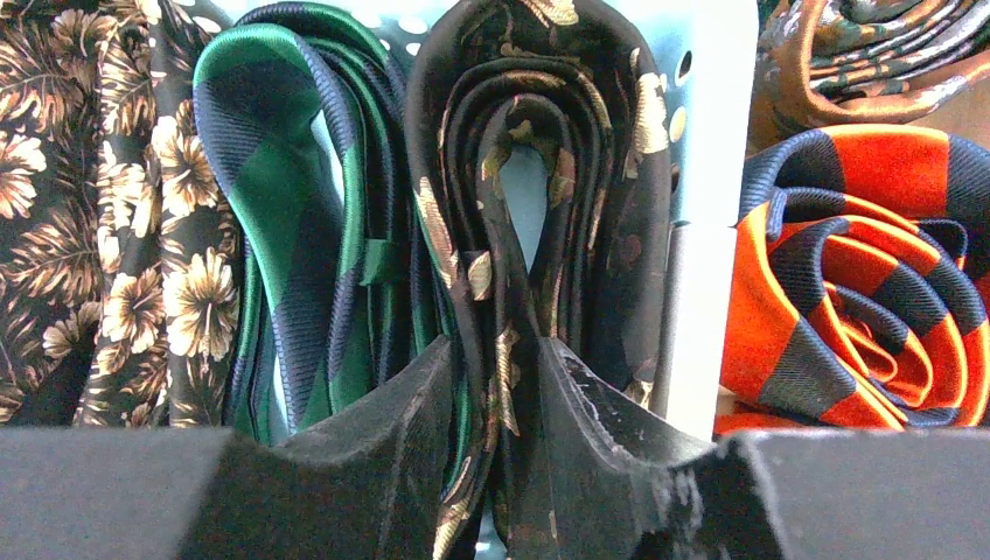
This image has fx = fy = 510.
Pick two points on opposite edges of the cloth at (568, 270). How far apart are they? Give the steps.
Physical size: about 5.7 cm
Opposite edges: (440, 280), (665, 264)
Size in the image = sqrt((665 - 440)^2 + (280 - 264)^2) = 226 px
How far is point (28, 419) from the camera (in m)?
0.137
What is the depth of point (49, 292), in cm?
14.1
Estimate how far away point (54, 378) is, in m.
0.143
